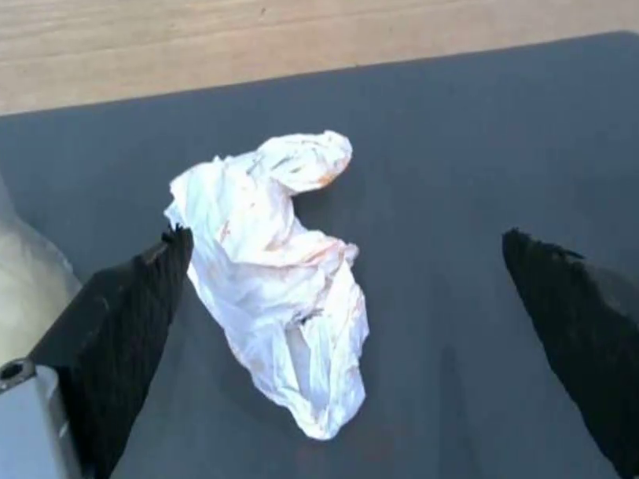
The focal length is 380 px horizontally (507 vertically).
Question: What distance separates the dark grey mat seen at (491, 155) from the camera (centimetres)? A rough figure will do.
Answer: 19 cm.

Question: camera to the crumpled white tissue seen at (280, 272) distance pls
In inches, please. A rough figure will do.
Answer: 5 in.

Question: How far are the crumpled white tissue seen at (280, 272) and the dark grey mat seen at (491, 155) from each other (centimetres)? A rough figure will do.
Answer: 12 cm.

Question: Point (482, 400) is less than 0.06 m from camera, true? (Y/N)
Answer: N.

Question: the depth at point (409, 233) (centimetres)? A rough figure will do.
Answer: 17 cm.

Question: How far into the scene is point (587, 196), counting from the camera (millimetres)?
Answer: 180 mm.

